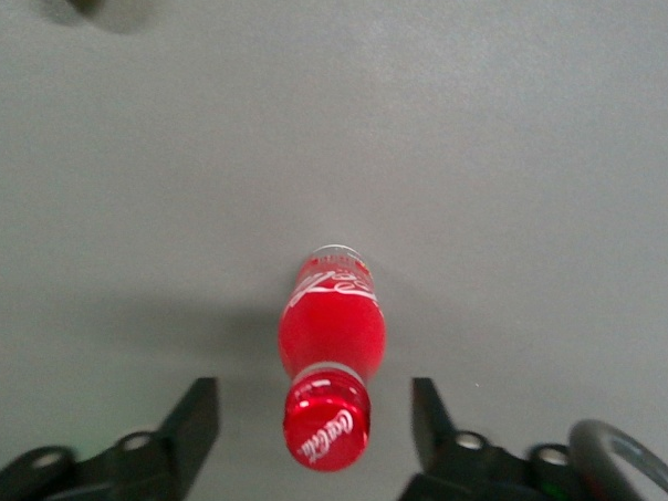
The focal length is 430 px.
Estimate the distance that separates the surface at x=115, y=108 and the surface at x=501, y=206.
Answer:
Approx. 27.4 centimetres.
Verify: the surface at x=115, y=108 has smaller depth from the camera than the surface at x=35, y=459.
Answer:
No.
Which is further off, the surface at x=260, y=61 or the surface at x=619, y=361?
Answer:
The surface at x=619, y=361.
Give me the range from the camera to the surface at x=501, y=206.
Answer:
Approx. 30.0 centimetres.
